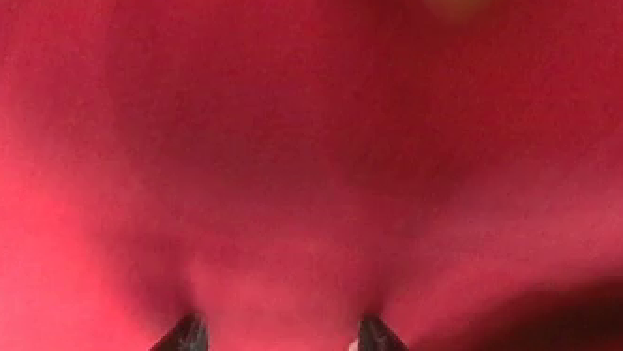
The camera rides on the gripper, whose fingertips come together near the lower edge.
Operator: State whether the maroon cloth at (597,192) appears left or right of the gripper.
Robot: right
